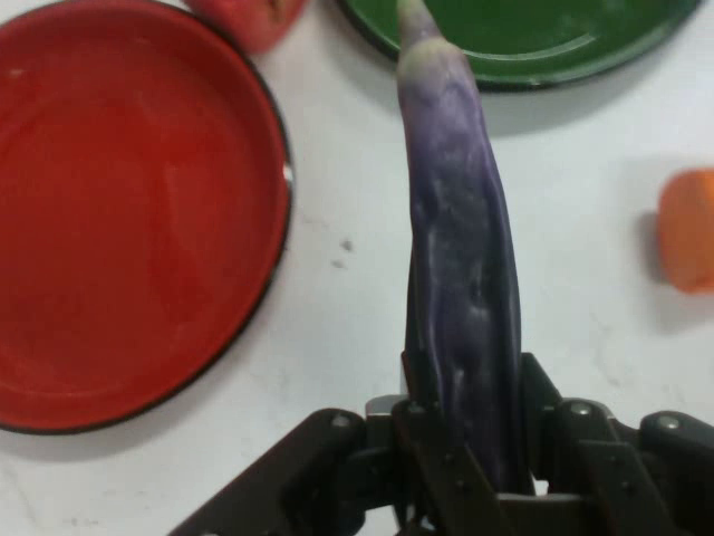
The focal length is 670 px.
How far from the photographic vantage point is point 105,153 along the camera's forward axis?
1.291ft

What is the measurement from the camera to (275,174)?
14.18 inches

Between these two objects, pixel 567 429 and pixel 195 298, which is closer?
pixel 567 429

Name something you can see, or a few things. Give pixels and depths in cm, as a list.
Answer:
- eggplant [460,292]: 16.6 cm

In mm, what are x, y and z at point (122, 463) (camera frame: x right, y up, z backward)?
(-126, -105, -364)

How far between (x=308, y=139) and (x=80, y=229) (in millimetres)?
140

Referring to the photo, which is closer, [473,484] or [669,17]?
[473,484]

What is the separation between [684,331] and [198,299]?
0.830ft

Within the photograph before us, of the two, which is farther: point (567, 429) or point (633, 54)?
point (633, 54)

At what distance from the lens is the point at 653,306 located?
0.345m

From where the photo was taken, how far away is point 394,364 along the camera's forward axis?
355 millimetres

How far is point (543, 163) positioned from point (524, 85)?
0.139 feet

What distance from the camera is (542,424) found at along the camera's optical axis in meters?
0.146

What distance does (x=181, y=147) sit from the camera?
38.9cm

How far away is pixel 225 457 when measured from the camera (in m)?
0.358

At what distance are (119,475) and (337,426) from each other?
10.78 inches

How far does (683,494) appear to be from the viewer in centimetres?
12.8

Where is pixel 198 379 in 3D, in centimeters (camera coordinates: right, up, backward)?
(-8.2, -5.8, -34.8)
